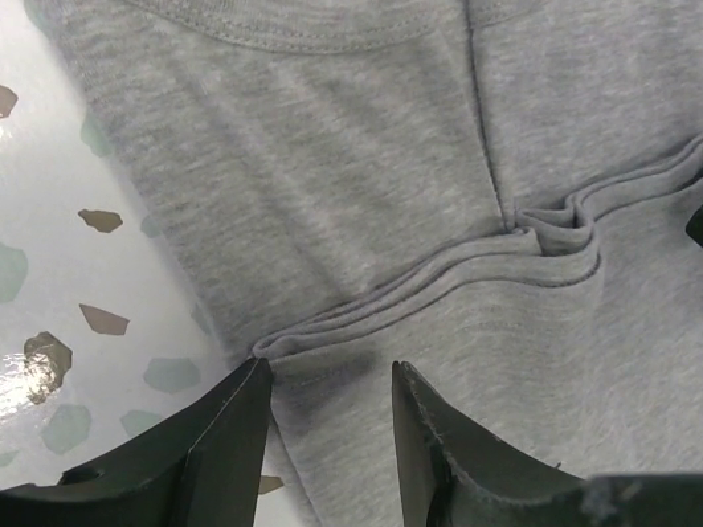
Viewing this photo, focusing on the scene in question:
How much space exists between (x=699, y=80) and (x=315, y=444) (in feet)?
0.664

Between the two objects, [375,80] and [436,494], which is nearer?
[436,494]

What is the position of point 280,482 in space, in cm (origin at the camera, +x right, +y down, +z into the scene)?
(-2.5, 7.6, 17.6)

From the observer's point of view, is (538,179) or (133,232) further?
(538,179)

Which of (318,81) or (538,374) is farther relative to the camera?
(538,374)

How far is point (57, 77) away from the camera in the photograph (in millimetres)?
128

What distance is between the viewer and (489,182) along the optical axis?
0.179 m

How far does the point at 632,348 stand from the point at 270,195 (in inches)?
6.46

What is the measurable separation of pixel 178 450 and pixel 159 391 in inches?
3.09

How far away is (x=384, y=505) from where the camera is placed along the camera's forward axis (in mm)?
183

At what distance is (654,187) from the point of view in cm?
19.3

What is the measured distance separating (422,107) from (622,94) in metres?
0.086

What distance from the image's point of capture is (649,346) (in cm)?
21.8

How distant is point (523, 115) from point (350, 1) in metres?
0.071

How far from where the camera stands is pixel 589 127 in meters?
0.190

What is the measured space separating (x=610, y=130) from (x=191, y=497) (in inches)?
7.52

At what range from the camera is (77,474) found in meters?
0.071

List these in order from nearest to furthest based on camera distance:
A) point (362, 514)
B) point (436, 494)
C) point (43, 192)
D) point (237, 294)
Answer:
point (436, 494) < point (43, 192) < point (237, 294) < point (362, 514)

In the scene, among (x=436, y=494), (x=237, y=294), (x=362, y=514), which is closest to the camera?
(x=436, y=494)

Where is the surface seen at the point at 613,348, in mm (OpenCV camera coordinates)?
(108, 35, 208)

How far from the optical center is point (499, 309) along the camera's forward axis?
0.579 ft

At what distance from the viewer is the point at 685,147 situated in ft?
0.660

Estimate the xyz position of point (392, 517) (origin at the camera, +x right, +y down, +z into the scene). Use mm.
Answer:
(15, 94, 186)
